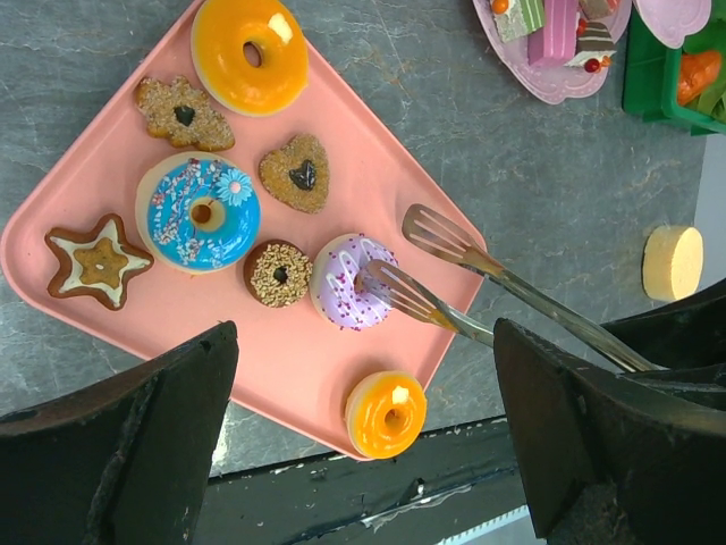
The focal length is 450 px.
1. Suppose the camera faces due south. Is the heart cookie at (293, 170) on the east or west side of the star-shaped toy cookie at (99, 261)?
west
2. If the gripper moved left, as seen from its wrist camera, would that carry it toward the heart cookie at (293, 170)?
yes
